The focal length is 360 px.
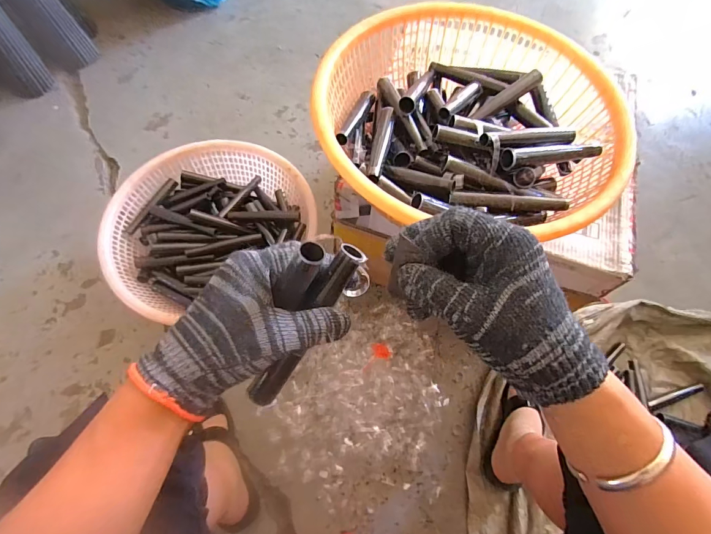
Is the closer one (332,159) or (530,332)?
(530,332)

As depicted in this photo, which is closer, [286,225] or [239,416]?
[239,416]

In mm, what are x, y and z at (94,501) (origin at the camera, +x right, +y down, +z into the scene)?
(-139, 125, 194)

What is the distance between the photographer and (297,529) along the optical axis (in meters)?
0.621

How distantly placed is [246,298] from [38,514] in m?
0.146

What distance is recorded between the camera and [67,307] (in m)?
0.758

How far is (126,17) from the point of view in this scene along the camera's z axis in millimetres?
1098

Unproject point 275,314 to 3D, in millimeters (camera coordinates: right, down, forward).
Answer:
(-51, 30, 231)

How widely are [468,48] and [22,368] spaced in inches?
39.54

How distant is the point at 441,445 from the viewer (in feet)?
2.195

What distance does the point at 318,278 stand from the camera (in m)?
0.247

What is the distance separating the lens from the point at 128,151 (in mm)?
910

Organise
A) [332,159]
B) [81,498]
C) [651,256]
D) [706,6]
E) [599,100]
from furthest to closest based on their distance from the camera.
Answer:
[706,6] → [651,256] → [599,100] → [332,159] → [81,498]

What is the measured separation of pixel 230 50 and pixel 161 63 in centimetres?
19.6

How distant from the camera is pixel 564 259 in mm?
521

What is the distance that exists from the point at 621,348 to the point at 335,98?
74.8 centimetres

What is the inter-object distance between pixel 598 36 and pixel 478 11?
0.967m

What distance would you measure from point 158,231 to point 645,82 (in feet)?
4.626

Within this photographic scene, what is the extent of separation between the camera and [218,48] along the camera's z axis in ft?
3.505

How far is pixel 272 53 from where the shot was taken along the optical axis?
1.067 m

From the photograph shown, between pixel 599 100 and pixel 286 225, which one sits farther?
pixel 286 225

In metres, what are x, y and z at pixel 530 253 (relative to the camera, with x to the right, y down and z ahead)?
(0.100, -0.008, 0.206)

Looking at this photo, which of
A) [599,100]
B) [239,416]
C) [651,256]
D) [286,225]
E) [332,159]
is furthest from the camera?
[651,256]
